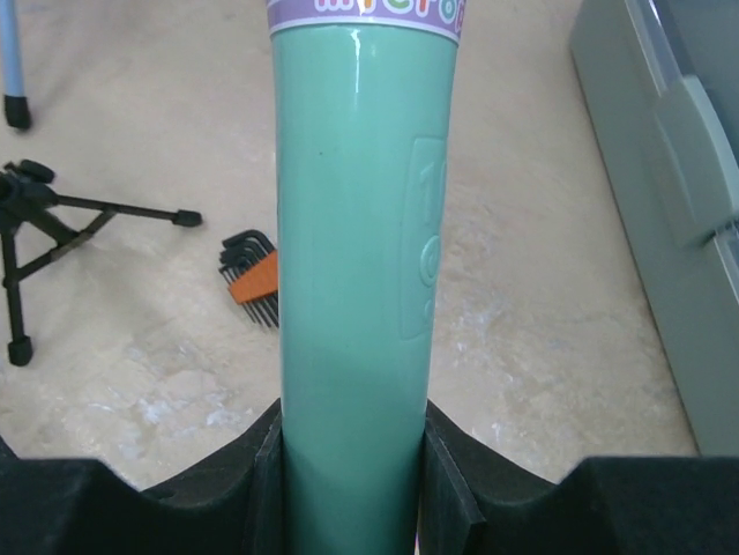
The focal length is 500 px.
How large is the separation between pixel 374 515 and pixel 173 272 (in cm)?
33.2

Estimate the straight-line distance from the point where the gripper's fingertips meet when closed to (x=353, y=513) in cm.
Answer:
4.7

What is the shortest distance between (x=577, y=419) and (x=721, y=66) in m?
0.239

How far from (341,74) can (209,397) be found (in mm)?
322

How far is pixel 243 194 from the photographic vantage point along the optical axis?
0.412 meters

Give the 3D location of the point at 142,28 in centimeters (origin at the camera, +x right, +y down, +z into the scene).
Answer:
(-21.4, -23.5, 46.7)

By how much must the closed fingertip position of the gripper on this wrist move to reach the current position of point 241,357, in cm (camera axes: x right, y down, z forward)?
(-9.0, 2.2, 22.3)

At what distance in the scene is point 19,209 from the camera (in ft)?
1.025

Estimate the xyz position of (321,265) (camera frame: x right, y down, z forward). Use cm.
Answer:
(-0.9, -0.2, 9.0)

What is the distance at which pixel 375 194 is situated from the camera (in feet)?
0.284

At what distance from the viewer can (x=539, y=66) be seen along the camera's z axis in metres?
0.458

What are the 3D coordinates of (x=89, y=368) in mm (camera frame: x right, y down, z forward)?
(-208, 67, 365)

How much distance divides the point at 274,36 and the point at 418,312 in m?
0.056

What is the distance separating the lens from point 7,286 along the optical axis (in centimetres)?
33.2

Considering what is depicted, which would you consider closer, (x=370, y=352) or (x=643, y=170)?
(x=370, y=352)

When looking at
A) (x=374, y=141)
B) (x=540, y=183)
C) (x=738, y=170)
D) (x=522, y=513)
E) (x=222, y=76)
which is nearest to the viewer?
(x=522, y=513)

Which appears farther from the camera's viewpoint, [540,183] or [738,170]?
[540,183]

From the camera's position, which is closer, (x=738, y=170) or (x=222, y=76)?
(x=738, y=170)

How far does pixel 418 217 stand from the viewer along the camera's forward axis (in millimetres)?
91

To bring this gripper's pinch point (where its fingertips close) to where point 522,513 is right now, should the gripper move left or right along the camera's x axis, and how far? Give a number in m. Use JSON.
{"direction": "right", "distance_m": 0.020}

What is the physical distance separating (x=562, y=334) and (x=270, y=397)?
0.222 m

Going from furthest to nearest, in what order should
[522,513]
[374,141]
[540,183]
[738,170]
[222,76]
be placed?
[222,76] > [540,183] > [738,170] > [374,141] > [522,513]

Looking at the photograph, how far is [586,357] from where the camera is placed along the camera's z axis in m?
0.372

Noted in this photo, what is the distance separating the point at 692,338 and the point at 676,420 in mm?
70

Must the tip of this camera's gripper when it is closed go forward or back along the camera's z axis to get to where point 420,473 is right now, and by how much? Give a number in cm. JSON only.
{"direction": "back", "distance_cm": 3.5}

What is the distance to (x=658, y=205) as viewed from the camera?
34.2cm

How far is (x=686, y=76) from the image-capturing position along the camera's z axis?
0.291m
